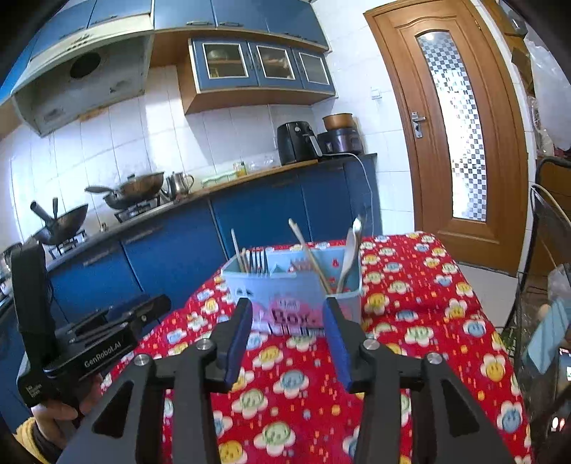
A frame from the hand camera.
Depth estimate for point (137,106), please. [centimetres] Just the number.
87.8
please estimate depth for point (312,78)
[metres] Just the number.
1.231
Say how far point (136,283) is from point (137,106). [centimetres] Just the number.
105.3
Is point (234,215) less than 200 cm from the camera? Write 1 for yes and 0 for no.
1
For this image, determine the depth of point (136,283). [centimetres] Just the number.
66.8
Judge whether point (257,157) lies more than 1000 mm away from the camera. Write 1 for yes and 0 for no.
1
